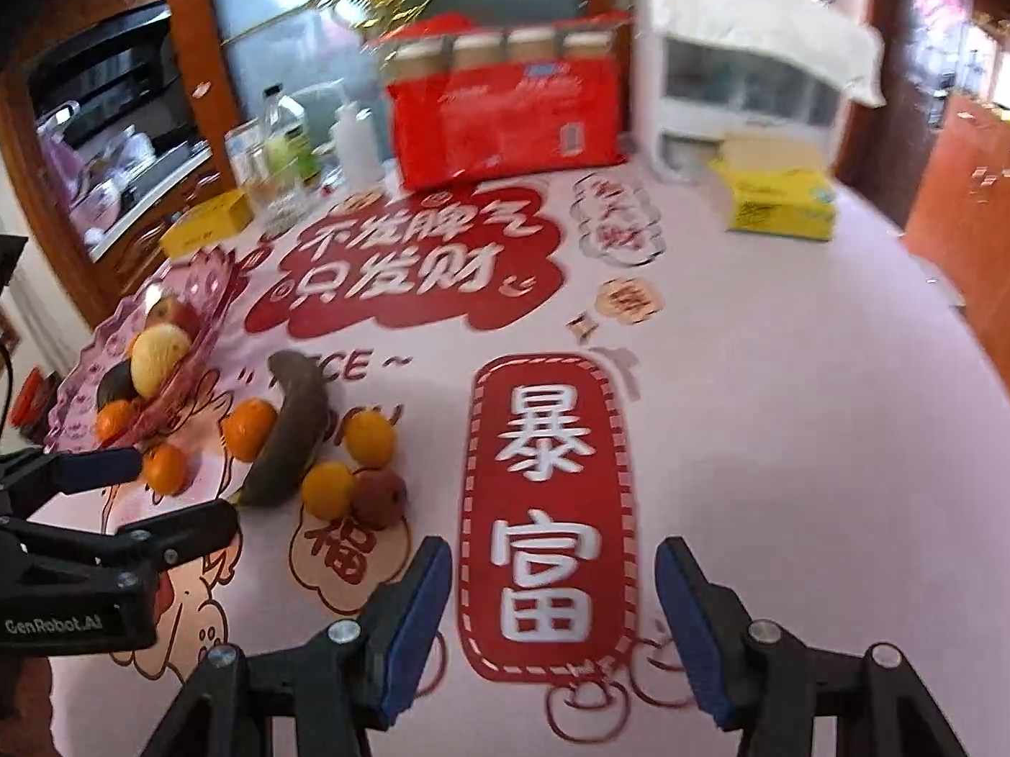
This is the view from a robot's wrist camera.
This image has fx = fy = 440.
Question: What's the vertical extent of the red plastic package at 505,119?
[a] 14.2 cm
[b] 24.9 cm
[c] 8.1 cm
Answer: a

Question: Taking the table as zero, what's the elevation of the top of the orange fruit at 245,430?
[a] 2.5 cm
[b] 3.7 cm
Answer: b

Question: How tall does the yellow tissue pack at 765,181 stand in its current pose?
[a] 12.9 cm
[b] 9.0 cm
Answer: b

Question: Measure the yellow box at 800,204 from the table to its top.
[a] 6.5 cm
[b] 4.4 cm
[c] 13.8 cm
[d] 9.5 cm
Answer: a

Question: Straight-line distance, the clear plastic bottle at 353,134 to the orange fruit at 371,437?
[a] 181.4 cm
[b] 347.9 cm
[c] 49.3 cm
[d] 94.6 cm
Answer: c

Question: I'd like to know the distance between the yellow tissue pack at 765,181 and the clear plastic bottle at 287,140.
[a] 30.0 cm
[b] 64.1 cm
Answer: b

